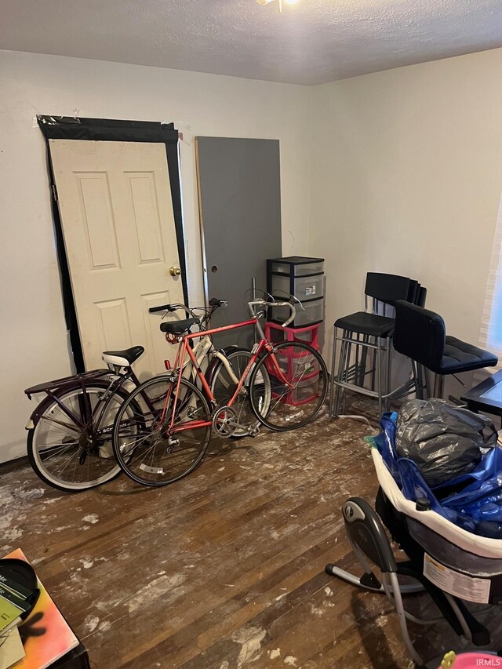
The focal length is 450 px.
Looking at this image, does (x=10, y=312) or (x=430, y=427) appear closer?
(x=430, y=427)

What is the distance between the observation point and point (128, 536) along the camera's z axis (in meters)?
2.18

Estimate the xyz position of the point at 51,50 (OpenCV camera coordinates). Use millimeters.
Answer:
(-1045, -1486, 2330)

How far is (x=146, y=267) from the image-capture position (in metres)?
2.94

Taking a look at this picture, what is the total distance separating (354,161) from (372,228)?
1.73 feet

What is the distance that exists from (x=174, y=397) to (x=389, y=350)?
1464 mm

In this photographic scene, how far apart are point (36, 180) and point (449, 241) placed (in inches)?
99.5

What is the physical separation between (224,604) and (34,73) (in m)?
2.76

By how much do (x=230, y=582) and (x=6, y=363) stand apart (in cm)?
175

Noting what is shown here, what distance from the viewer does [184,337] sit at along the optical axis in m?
2.71

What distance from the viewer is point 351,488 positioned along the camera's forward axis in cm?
246

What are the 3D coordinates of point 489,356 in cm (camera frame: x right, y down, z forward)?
(134, 12, 249)

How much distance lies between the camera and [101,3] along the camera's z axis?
173cm

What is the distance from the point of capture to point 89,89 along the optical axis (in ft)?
8.41

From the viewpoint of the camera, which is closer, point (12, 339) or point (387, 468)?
point (387, 468)

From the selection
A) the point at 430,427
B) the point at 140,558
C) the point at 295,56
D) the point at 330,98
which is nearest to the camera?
the point at 430,427

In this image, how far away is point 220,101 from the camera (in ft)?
10.1

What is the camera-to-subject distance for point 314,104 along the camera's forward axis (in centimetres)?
353

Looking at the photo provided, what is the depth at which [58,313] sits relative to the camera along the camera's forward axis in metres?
2.72

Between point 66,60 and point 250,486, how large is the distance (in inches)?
102

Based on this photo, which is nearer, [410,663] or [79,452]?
[410,663]

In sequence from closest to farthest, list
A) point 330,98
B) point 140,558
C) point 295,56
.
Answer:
1. point 140,558
2. point 295,56
3. point 330,98

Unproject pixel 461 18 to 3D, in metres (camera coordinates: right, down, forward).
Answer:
(0.92, -1.39, 1.95)
